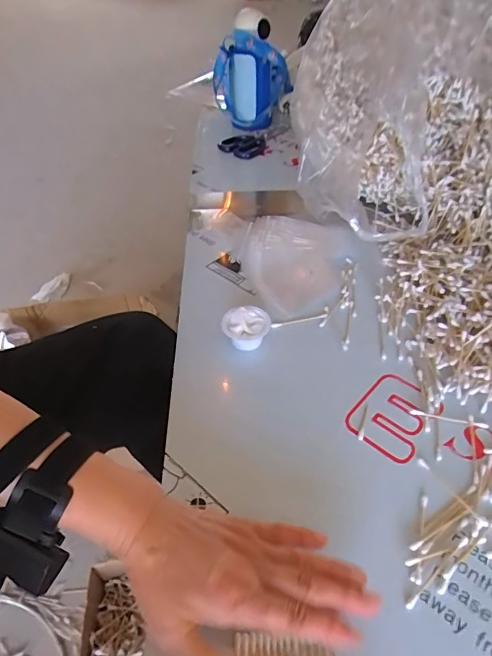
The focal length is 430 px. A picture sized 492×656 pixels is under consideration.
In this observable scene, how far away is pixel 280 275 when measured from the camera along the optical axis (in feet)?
1.913

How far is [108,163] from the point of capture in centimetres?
188.0

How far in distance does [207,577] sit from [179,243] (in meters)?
1.197

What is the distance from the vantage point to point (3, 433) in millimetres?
294

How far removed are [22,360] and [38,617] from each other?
1.585 feet

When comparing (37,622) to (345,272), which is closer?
(345,272)

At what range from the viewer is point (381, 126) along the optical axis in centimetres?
61.2

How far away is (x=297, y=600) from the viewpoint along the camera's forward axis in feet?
0.933

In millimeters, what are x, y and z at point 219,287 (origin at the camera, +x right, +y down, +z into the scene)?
(-36, -55, 583)

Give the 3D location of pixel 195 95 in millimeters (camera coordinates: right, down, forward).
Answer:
(-136, -624, 1163)

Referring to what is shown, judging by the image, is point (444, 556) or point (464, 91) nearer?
point (444, 556)

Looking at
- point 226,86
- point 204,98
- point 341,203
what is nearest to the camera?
point 341,203

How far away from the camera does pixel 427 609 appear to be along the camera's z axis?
31.8 centimetres

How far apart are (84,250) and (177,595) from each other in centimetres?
140.0

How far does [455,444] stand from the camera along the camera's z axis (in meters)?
0.411

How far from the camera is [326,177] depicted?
0.673 metres

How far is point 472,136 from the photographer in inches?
22.81

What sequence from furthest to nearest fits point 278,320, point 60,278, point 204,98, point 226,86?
1. point 60,278
2. point 204,98
3. point 226,86
4. point 278,320

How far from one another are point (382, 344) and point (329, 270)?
0.139 m

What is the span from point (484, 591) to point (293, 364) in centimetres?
26.0

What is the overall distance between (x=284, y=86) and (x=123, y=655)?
1.084 m

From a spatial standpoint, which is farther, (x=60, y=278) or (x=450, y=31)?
(x=60, y=278)

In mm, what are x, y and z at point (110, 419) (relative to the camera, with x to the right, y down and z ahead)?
(-163, 109, 521)
